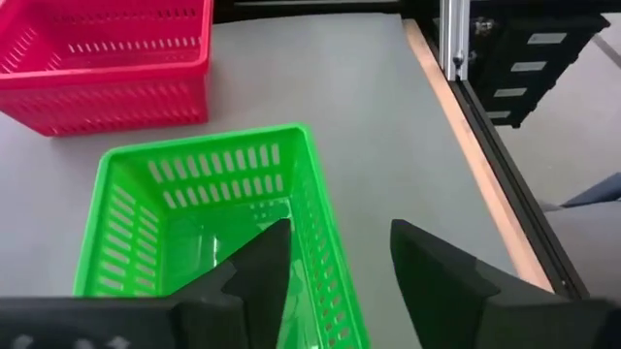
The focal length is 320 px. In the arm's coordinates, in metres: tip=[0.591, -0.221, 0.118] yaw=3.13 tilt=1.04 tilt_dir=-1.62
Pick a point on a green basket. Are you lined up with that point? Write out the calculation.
Green basket: pixel (192, 193)
Spot straight below the gripper: (332, 272)
Gap right in the picture ≈ -0.083 m
Gap up in the picture ≈ 0.063 m
Picture right, in the arm's axes = (cos(yaw), sin(yaw)) = (cos(3.13), sin(3.13)) = (-1.000, 0.012)
Picture up, in the arm's axes = (-sin(yaw), cos(yaw)) = (-0.012, -1.000)
Move = gap right * picture right + gap up * picture up = -0.083 * (-1.000, 0.012) + 0.063 * (-0.012, -1.000) = (0.082, -0.064) m
Target = tip + move = (0.591, -0.221) + (0.082, -0.064) = (0.673, -0.285) m
Length of the move = sqrt(0.082^2 + (-0.064)^2) = 0.104 m
Lined up (within 0.02 m)? 0.104 >= 0.02, so no
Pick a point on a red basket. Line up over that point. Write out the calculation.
Red basket: pixel (104, 58)
Spot straight below the gripper: (332, 272)
Gap right in the picture ≈ -0.199 m
Gap up in the picture ≈ 0.213 m
Picture right, in the arm's axes = (cos(yaw), sin(yaw)) = (cos(3.13), sin(3.13)) = (-1.000, 0.012)
Picture up, in the arm's axes = (-sin(yaw), cos(yaw)) = (-0.012, -1.000)
Move = gap right * picture right + gap up * picture up = -0.199 * (-1.000, 0.012) + 0.213 * (-0.012, -1.000) = (0.196, -0.215) m
Target = tip + move = (0.591, -0.221) + (0.196, -0.215) = (0.787, -0.436) m
Length of the move = sqrt(0.196^2 + (-0.215)^2) = 0.291 m
Already lined up (within 0.02 m)? 0.291 >= 0.02, so no
